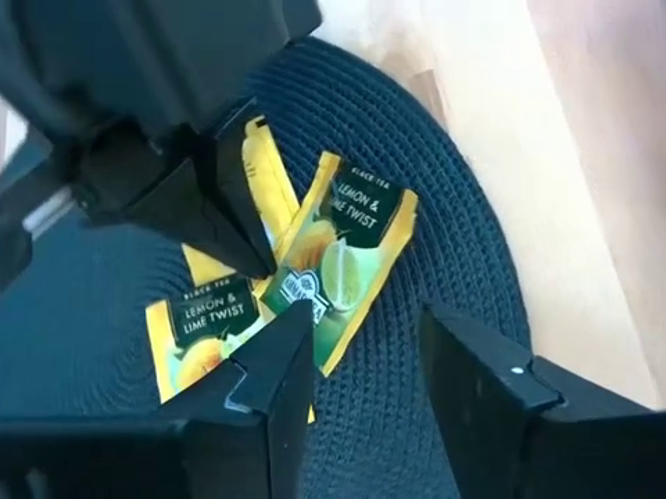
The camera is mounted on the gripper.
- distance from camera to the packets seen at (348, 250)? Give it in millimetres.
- 194 millimetres, roughly.
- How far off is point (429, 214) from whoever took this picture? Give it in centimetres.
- Maybe 19.0 centimetres.
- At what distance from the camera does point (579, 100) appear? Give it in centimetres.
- Roughly 17.7 centimetres from the viewpoint.
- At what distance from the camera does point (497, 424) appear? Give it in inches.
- It's roughly 2.7 inches from the lens.
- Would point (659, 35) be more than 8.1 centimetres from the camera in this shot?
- Yes.
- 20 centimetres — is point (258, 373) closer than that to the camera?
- Yes.
